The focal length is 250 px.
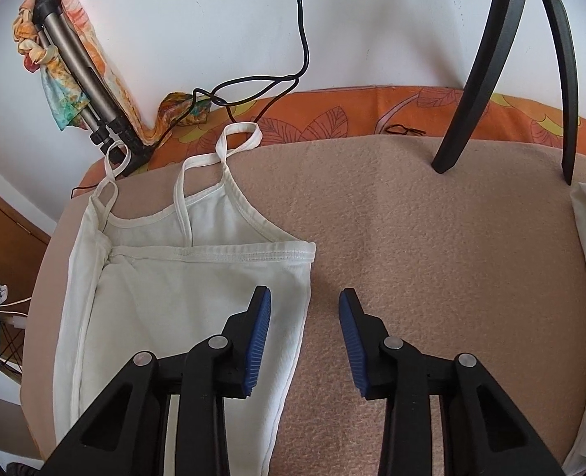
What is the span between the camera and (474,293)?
4.35 inches

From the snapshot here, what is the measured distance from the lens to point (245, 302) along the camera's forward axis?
142 millimetres

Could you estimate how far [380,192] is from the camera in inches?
6.17

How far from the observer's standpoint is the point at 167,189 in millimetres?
232

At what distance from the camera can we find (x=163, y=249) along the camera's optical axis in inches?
7.33

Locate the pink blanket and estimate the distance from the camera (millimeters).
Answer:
(444,259), 125 millimeters

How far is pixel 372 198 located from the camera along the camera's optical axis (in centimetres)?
15.6

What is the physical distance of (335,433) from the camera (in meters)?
0.100

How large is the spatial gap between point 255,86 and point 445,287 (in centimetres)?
26.6

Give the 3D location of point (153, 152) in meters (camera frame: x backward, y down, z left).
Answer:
(-0.278, -0.108, 0.182)

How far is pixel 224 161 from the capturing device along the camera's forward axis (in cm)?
21.0

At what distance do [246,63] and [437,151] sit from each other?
20.9 cm

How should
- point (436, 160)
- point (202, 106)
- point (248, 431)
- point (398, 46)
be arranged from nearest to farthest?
1. point (248, 431)
2. point (436, 160)
3. point (398, 46)
4. point (202, 106)

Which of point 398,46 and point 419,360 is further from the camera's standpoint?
point 398,46

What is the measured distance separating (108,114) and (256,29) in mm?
211

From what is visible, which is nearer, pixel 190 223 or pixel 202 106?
pixel 190 223

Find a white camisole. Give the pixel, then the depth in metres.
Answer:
(185, 300), 0.156 metres

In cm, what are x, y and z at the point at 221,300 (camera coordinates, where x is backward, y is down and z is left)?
(-14.7, 3.8, 4.4)

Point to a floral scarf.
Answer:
(66, 77)

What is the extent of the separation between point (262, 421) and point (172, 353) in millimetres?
72
